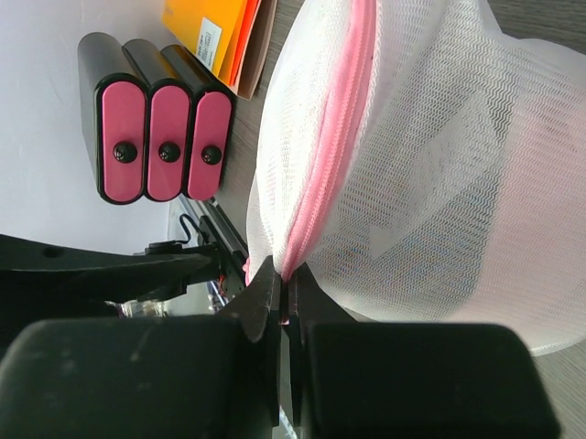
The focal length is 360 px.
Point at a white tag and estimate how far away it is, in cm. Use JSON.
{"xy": [211, 32], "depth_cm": 45.4}
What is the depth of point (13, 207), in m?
0.687
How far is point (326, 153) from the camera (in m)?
0.106
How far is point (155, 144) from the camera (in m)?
0.494
